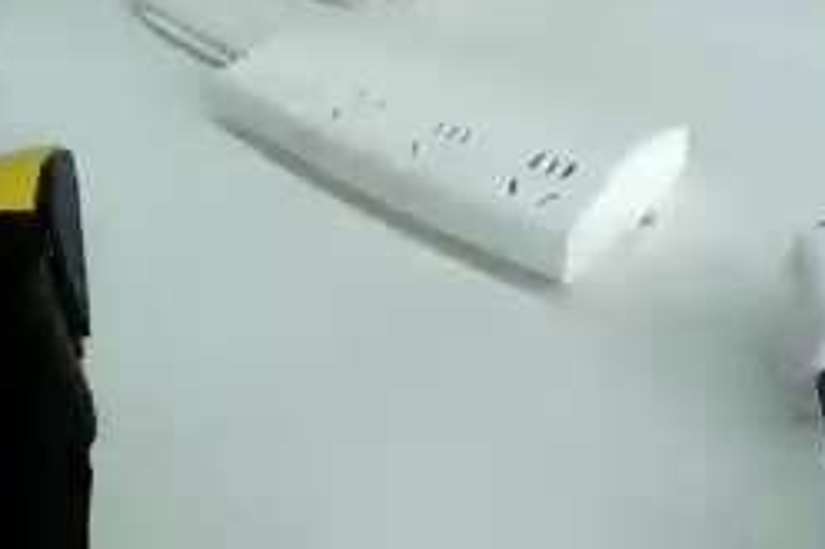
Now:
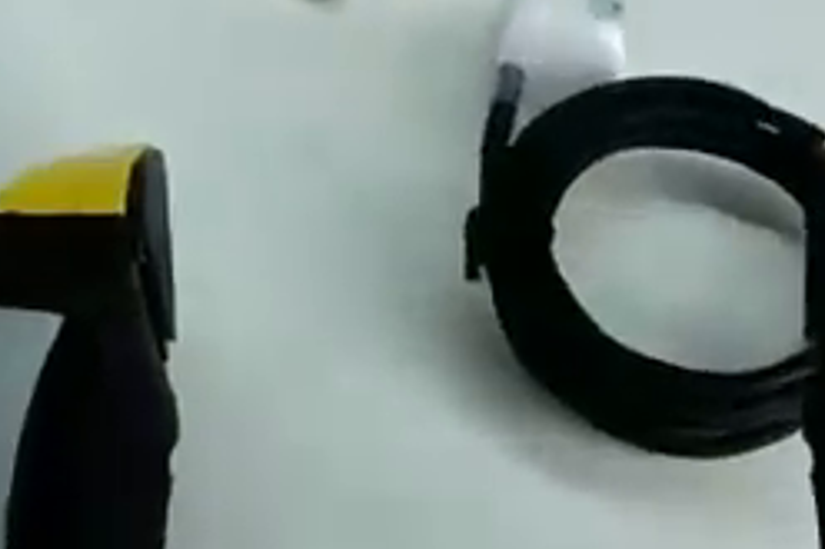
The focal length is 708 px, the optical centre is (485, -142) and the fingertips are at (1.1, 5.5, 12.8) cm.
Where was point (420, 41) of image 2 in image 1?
[670, 333]
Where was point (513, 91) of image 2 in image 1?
out of view
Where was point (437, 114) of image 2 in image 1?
[727, 433]
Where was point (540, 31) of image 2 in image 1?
out of view
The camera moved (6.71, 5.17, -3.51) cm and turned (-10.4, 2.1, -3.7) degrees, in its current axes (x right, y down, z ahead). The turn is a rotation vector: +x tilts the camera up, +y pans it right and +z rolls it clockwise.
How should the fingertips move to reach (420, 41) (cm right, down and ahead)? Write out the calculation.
Match in image 1: (670, 333)
Lens distortion: too large to triangulate
Depth ≈ 24.9 cm
Right of the camera ≈ -2.3 cm
Down from the camera ≈ 6.6 cm
From the fingertips = (right, down, depth) - fingertips = (-2.3, 6.6, 24.9) - (1.1, 5.5, 12.8) = (-3.4, 1.1, 12.1) cm
Would the fingertips close on that exact spot? no
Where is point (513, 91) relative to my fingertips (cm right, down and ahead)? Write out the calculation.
Match in image 1: out of view, so can't triangulate
Depth ≈ 16.9 cm
Right of the camera ≈ 0.7 cm
Down from the camera ≈ 5.8 cm
From the fingertips = (right, down, depth) - fingertips = (0.7, 5.8, 16.9) - (1.1, 5.5, 12.8) = (-0.4, 0.3, 4.1) cm
Would the fingertips close on that exact spot? no
